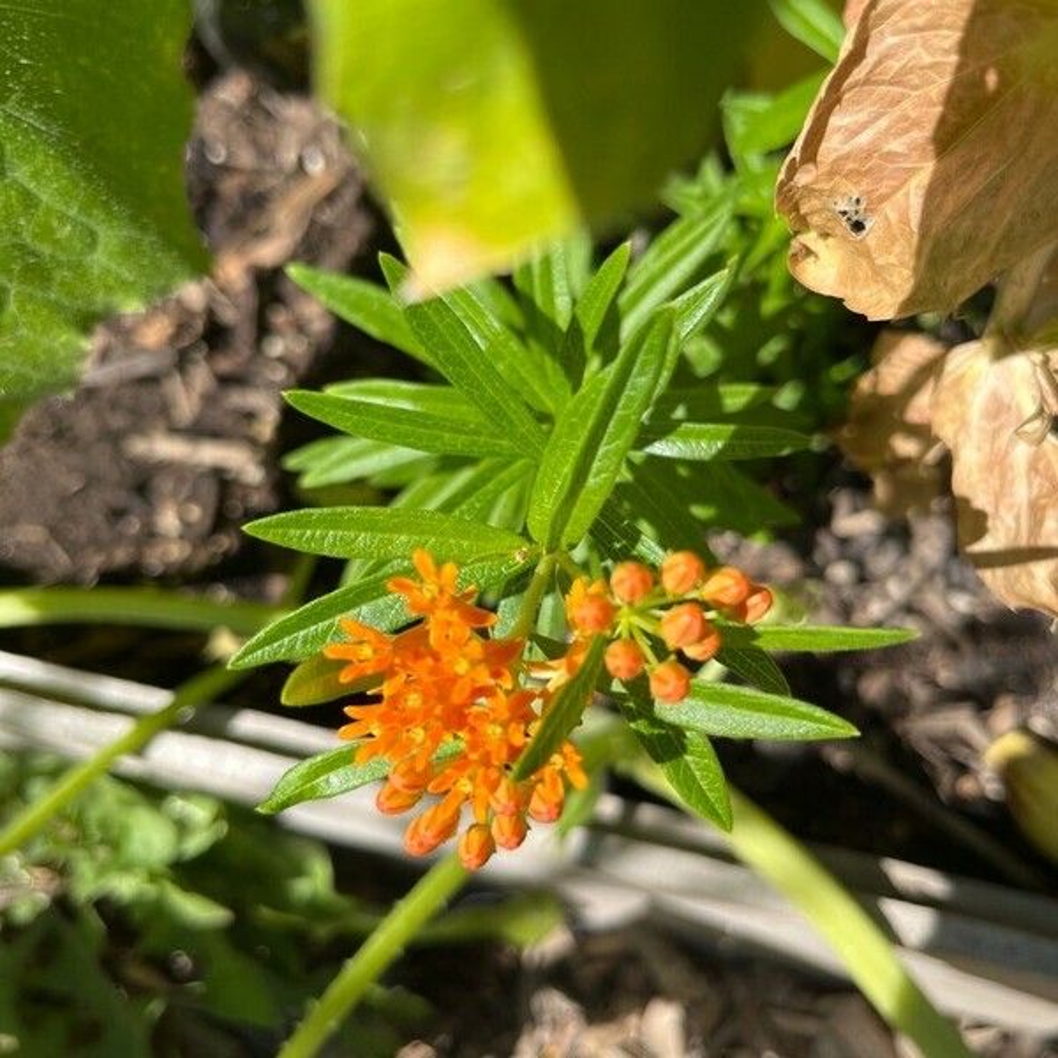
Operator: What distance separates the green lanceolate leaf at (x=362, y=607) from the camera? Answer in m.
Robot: Close to 0.415 meters.
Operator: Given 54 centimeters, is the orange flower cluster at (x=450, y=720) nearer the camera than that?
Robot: Yes.
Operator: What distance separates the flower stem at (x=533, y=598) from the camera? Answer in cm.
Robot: That's 39.8 centimeters.
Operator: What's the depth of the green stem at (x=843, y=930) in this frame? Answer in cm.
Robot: Estimated at 49.4 centimeters.
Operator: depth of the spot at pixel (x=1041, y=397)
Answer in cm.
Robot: About 43.3 centimeters from the camera.
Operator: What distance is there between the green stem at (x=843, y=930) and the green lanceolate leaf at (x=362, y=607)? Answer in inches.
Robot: It's about 6.3 inches.
